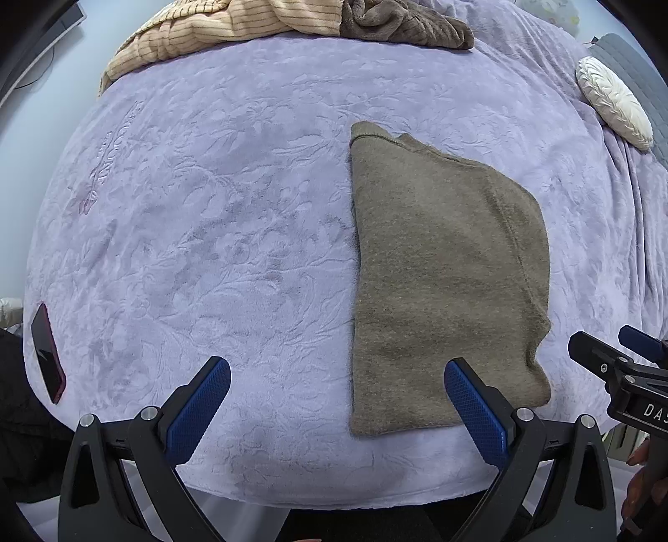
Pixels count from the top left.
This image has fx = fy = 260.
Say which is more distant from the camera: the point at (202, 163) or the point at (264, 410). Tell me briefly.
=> The point at (202, 163) is more distant.
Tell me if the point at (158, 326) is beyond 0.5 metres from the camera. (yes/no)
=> no
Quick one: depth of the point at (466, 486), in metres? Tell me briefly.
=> Around 0.183 metres.
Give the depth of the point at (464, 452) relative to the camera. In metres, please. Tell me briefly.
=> It's about 0.188 metres away.
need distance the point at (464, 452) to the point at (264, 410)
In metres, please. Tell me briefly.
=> 0.196 metres or so.
